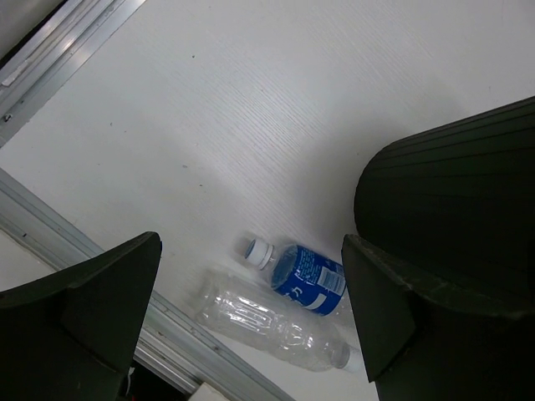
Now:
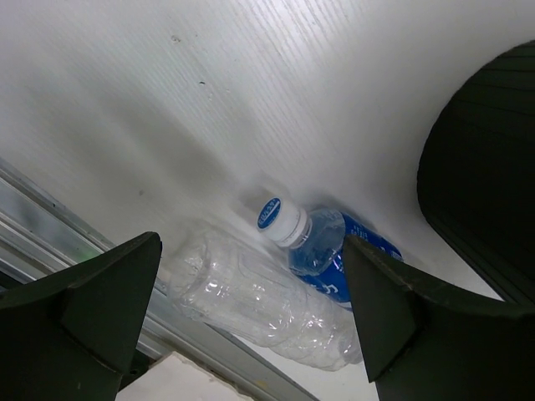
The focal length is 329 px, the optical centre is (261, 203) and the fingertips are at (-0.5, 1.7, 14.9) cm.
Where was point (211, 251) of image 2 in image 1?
[221, 291]
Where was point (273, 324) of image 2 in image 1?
[265, 328]
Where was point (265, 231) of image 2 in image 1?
[248, 260]
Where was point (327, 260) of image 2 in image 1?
[289, 270]
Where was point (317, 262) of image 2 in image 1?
[284, 275]
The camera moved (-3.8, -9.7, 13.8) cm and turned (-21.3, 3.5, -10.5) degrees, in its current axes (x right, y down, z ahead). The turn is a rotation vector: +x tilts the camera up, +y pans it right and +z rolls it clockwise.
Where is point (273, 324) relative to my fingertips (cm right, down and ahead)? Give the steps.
Match in image 1: (265, 328)
Lens distortion: small
With the camera's turn undone = (265, 328) rotated by (21.3, -3.5, 10.5) degrees = (235, 198)
Shift in y = 198 − 324 = -126 px
Pixels from centre = 198 − 203 = -5 px
Depth = (focal length × move down − pixels from centre × move ahead) / shift = (329 × (-9.7) − (-5) × 13.8) / (-126) = (-3191.3 − (-69)) / (-126) = -3122.3 / (-126) = 24.8 cm
Right of the camera = (x − centre x) × depth / focal length = (273 − 261) × 24.8 / 329 = 0.9 cm
Down from the camera = (y − centre y) × depth / focal length = (324 − 203) × 24.8 / 329 = 9.1 cm
From the fingertips = (right, down, depth) − fingertips = (0.9, 9.1, 24.8) − (-0.5, 1.7, 14.9) = (1.4, 7.4, 9.9) cm
Is that point where the fingertips would close? no
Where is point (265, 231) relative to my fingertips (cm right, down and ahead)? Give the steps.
Match in image 1: (248, 260)
Lens distortion: small
With the camera's turn undone = (248, 260) rotated by (21.3, -3.5, 10.5) degrees = (229, 132)
Shift in y = 132 − 231 = -99 px
Pixels from centre = 132 − 203 = -71 px
Depth = (focal length × move down − pixels from centre × move ahead) / shift = (329 × (-9.7) − (-71) × 13.8) / (-99) = (-3191.3 − (-979.8)) / (-99) = -2211.5 / (-99) = 22.3 cm
Right of the camera = (x − centre x) × depth / focal length = (265 − 261) × 22.3 / 329 = 0.3 cm
Down from the camera = (y − centre y) × depth / focal length = (231 − 203) × 22.3 / 329 = 1.9 cm
From the fingertips = (right, down, depth) − fingertips = (0.3, 1.9, 22.3) − (-0.5, 1.7, 14.9) = (0.8, 0.2, 7.4) cm
Is that point where the fingertips would close? no
